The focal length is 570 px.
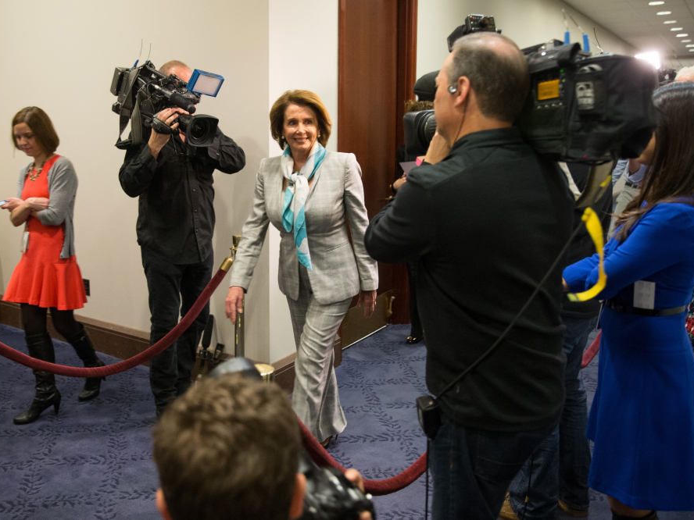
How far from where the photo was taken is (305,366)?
2.48 meters

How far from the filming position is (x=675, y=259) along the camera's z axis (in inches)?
58.1

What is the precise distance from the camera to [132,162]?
2.69m

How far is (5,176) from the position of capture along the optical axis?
4602mm

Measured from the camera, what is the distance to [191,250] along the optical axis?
2.90 meters

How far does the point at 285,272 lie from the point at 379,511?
1.06 meters

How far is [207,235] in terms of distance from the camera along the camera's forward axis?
296cm

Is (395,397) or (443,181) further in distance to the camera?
(395,397)

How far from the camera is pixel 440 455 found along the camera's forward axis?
1.29m

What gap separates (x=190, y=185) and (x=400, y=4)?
244 centimetres

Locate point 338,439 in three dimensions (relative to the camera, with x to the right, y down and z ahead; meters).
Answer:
(-0.04, 0.88, 2.80)

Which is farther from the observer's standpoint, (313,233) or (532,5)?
(532,5)

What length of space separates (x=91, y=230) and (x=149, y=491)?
7.24 feet

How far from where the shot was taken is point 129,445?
2.77 m

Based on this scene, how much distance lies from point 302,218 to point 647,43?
1283 centimetres

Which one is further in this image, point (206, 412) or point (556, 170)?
point (556, 170)

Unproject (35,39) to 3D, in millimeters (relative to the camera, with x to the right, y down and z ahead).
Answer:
(-2192, -1554, 4081)

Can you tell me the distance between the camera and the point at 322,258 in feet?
8.27

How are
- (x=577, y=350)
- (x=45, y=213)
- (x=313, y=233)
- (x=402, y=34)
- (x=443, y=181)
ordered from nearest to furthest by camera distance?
(x=443, y=181) → (x=577, y=350) → (x=313, y=233) → (x=45, y=213) → (x=402, y=34)

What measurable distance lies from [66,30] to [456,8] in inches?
127

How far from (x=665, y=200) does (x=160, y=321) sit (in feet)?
7.60

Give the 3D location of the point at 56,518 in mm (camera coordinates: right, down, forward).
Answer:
(-1111, 989, 2219)

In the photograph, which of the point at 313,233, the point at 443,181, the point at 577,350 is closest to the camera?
the point at 443,181
